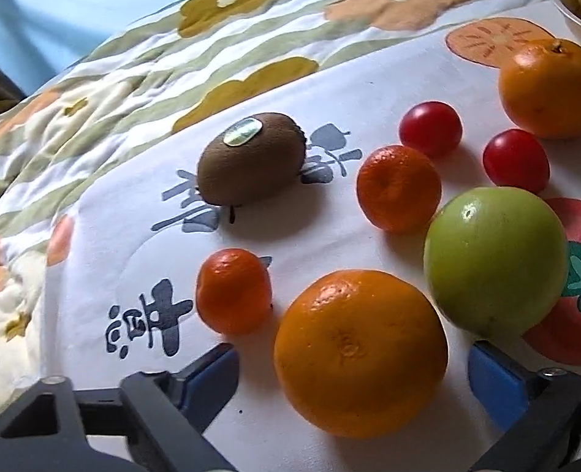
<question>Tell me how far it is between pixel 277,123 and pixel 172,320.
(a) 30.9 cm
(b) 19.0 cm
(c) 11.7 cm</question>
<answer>c</answer>
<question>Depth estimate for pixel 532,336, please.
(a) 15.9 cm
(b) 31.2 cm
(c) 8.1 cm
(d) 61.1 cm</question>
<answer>a</answer>
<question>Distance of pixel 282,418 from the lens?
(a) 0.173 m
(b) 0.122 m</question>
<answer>a</answer>
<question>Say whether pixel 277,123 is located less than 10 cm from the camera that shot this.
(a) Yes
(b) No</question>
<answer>b</answer>
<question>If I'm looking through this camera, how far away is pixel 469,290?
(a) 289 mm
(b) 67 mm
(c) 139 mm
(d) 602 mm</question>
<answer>c</answer>
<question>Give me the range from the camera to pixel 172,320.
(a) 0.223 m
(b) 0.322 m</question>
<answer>a</answer>
